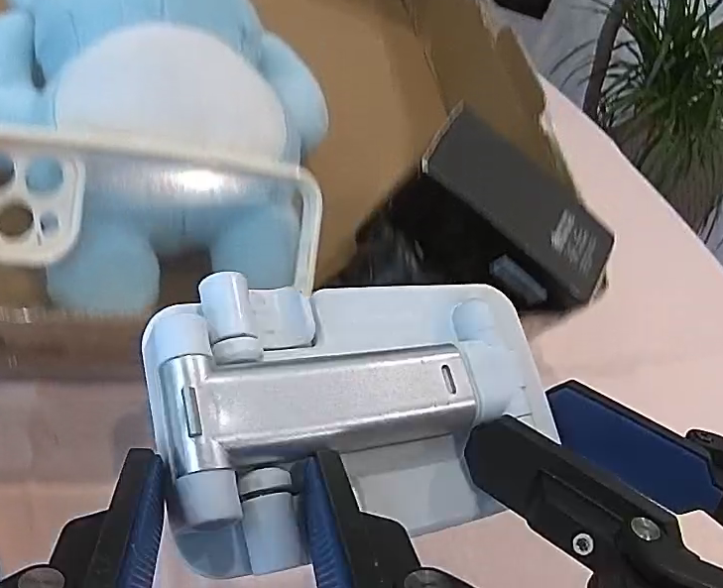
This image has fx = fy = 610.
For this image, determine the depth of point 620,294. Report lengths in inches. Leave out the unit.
19.4
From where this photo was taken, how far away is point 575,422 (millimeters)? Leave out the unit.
156
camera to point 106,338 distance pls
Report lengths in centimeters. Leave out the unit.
20.3
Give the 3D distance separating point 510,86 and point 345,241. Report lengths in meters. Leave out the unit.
0.159
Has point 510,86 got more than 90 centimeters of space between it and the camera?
no
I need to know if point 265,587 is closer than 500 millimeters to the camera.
yes
